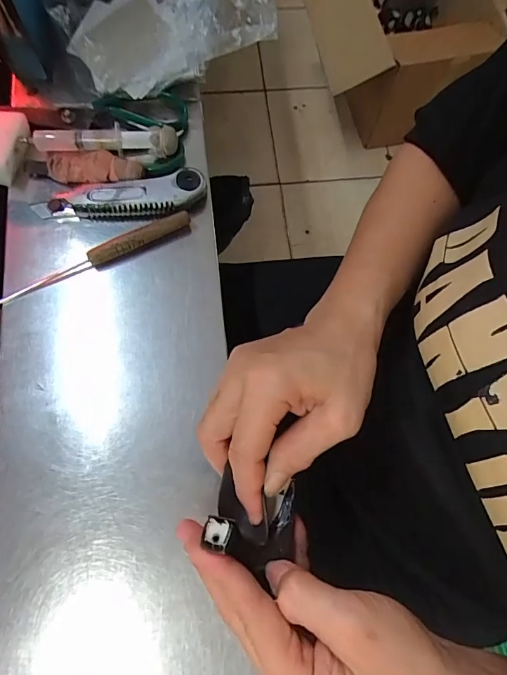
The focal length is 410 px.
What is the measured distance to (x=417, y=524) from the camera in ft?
1.119

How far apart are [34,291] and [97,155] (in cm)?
14.4

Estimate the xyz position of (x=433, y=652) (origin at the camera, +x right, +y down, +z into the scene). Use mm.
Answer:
(85, 149, 193)

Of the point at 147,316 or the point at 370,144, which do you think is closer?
the point at 147,316

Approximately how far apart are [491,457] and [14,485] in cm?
34.0

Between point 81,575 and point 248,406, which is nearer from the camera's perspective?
point 248,406

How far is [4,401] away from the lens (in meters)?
0.344

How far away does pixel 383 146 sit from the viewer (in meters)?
1.411

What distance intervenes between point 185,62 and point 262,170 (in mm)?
1195

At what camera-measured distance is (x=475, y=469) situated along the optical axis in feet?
0.675

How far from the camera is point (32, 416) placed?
0.341 meters

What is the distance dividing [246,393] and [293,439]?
0.129 ft

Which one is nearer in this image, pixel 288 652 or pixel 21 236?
pixel 288 652

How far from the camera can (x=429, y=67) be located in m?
1.169

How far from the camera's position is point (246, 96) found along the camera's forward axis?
1.519 meters

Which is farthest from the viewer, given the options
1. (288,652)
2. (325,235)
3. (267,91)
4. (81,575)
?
(267,91)

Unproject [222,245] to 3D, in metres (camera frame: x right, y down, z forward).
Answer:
(-0.067, -0.202, 0.889)

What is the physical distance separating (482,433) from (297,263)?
0.388 m

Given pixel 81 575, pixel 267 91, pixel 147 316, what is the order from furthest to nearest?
pixel 267 91, pixel 147 316, pixel 81 575

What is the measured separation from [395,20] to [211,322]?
5.458 ft

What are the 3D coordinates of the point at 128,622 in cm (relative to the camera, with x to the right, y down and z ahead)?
(-9.3, 21.1, 30.0)

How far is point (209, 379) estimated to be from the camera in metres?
0.357

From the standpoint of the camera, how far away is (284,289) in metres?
0.534
